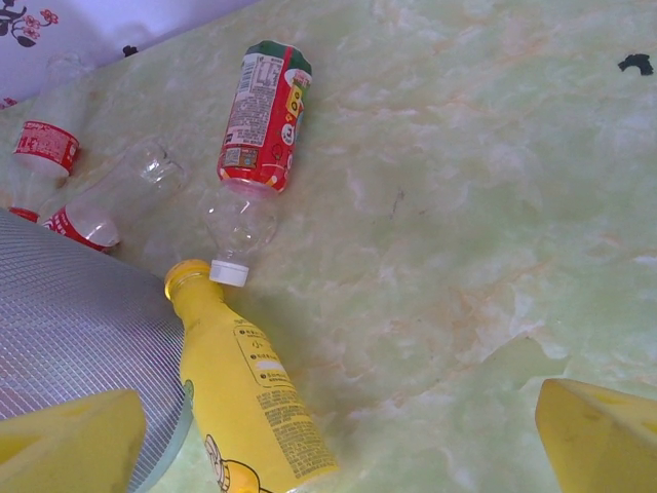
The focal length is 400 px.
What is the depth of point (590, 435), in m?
0.07
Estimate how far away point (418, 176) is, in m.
0.32
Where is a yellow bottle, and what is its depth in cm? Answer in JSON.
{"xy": [265, 447], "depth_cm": 22.0}
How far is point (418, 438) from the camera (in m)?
0.26
